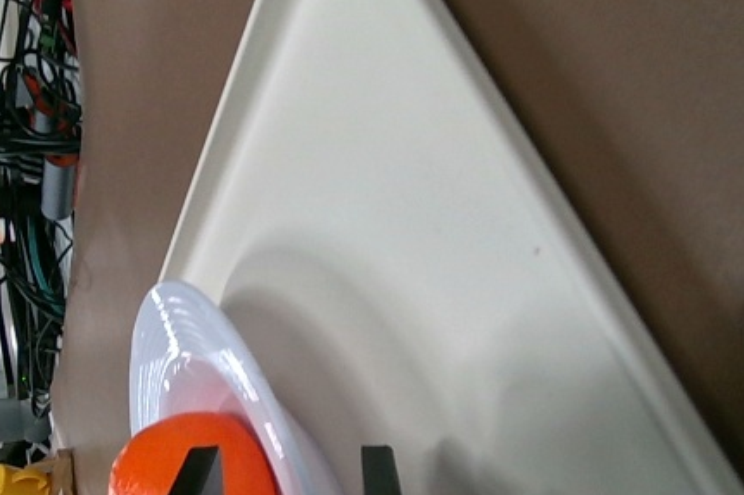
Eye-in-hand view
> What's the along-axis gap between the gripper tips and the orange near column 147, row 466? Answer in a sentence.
For the fingertips to be even with the orange near column 147, row 466, the arm must advance 7.0 centimetres.
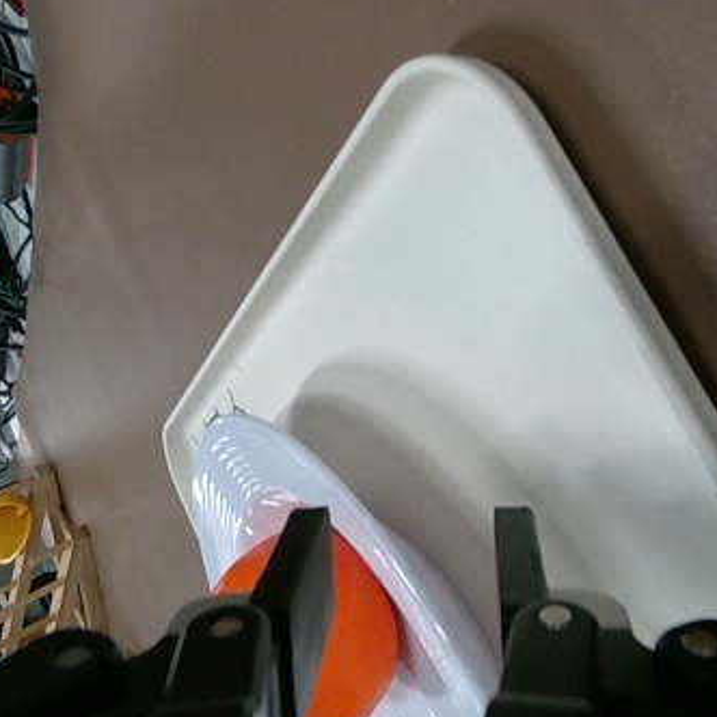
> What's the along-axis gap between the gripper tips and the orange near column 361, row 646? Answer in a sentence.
For the fingertips to be even with the orange near column 361, row 646, the arm must advance 10.1 centimetres.
